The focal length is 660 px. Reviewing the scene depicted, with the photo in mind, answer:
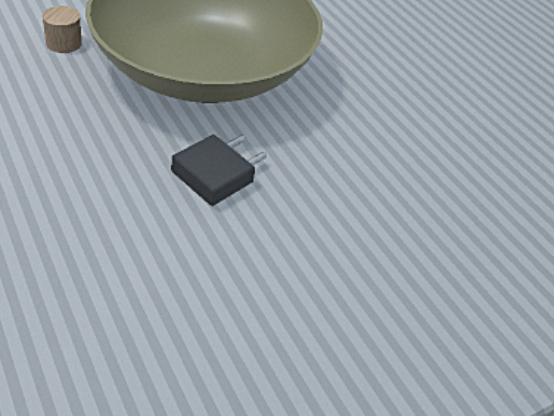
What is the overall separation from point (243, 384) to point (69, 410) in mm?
77

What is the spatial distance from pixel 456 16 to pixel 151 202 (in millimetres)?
329

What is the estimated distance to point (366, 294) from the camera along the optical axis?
0.34 metres

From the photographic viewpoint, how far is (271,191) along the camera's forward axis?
15.24 inches

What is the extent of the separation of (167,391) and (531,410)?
0.550ft

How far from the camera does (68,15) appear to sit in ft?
1.46

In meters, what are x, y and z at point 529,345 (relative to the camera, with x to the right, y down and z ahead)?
(0.125, 0.069, 0.338)

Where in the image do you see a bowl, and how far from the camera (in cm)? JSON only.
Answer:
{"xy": [204, 27], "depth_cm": 48.8}

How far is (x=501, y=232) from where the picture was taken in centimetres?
39.1

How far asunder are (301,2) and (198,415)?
0.30 meters

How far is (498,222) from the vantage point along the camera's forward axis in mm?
396

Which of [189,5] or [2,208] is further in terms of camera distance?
[189,5]

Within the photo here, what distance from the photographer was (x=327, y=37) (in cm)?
51.0

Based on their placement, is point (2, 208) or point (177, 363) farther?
point (2, 208)

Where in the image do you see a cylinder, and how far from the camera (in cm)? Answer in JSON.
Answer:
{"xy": [62, 28], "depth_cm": 43.7}

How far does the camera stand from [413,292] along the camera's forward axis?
0.35 metres

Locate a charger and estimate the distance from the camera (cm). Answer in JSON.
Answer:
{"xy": [214, 168], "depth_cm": 37.3}

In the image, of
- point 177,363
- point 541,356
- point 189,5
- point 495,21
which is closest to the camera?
point 177,363

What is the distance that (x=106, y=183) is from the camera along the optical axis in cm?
37.2

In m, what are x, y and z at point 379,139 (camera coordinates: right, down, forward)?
(0.066, -0.045, 0.434)
